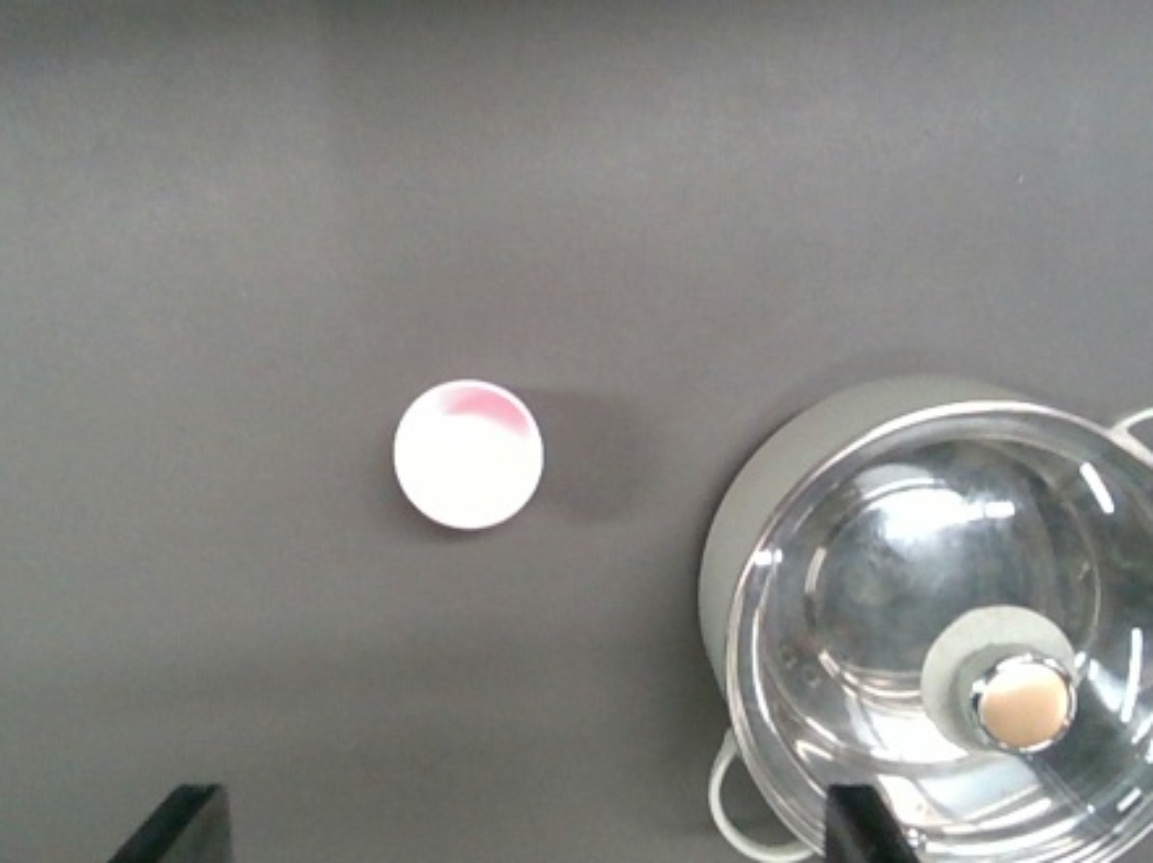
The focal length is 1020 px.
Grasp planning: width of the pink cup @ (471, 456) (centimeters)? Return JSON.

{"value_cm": 8.5}

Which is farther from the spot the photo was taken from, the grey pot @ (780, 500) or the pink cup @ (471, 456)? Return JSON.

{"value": "pink cup"}

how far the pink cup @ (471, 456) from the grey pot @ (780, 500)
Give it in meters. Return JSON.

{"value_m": 0.192}

